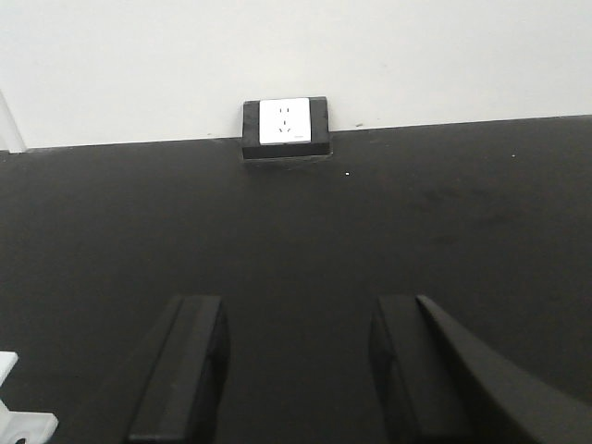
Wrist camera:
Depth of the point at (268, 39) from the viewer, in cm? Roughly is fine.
74 cm
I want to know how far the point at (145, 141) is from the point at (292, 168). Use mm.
302 mm
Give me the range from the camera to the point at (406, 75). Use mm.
772 mm
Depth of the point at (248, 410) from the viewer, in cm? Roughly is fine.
40 cm
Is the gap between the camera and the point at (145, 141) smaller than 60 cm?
nope
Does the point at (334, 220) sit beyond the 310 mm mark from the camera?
yep
